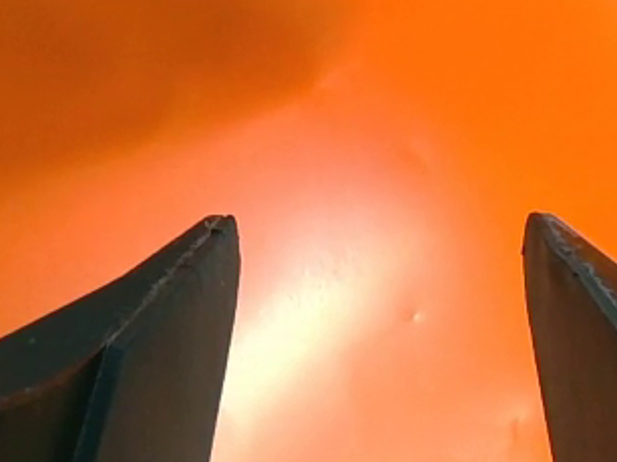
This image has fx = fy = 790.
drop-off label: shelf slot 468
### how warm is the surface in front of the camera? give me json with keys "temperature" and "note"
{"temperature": null, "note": "can't tell from a photo"}

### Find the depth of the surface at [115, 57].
It's roughly 6.1 in from the lens.

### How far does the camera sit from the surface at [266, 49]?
About 6.6 in.

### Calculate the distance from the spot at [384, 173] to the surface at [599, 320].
Looks like 3.8 in.

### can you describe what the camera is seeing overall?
it's a close-up of a shiny, smooth orange surface that fills nearly the whole view, with a bright glare on it and a darker shaded patch at the upper left. two dark gripper fingers poke in from the lower left and right, with nothing clearly held between them.

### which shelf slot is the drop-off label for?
slot 468

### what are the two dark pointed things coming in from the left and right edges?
the gripper's fingers

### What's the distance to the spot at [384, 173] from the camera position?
Maybe 7.4 in.

